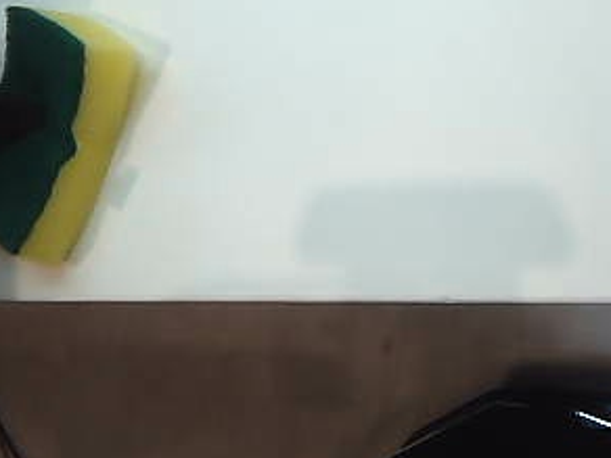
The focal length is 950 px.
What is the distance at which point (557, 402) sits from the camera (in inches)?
39.12

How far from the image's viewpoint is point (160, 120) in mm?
402

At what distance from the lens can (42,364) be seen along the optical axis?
4.907 feet

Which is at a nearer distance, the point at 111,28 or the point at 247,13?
the point at 247,13

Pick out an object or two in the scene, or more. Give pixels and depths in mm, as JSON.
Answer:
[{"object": "sponge", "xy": [63, 139], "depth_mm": 406}]

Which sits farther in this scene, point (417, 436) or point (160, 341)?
point (160, 341)

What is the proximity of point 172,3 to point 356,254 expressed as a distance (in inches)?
5.62

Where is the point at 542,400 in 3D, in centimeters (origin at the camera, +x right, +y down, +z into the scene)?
(24.4, 17.6, 100.2)

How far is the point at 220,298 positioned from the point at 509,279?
0.397 feet

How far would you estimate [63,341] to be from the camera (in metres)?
1.47

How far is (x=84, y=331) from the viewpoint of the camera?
1.44 m

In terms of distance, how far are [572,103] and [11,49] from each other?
0.25 m

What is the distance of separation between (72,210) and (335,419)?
0.82 metres

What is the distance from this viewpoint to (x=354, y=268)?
343mm

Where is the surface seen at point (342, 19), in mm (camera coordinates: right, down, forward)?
(14, -78, 351)

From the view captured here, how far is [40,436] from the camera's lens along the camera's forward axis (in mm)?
1487

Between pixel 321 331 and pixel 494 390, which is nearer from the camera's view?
pixel 494 390

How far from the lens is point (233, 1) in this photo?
15.04 inches
